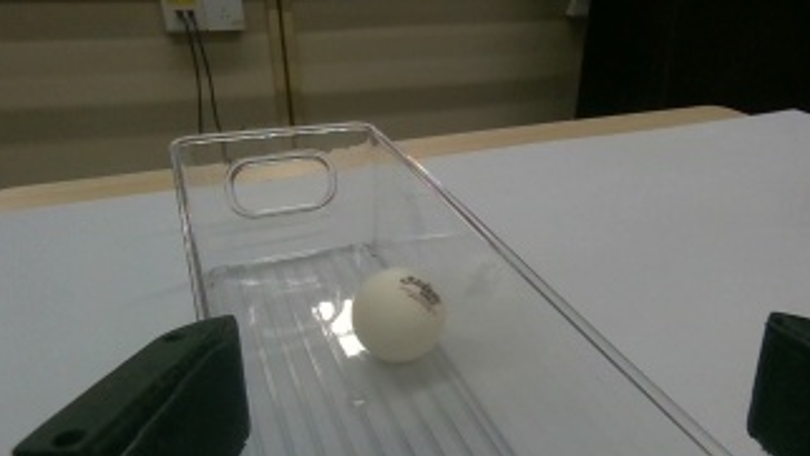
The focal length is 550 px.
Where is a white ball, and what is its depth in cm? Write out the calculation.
Pixel: (401, 313)
Endpoints: (364, 282), (432, 349)
Apparent size = √((432 - 364)² + (349 - 282)²) = 95 px
True size ≈ 4.0 cm
Depth = focal length × true size / apparent size = 550 × 4.0 / 95 = 23.2 cm
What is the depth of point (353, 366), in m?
0.24
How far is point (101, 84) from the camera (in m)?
1.27
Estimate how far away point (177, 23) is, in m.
1.24
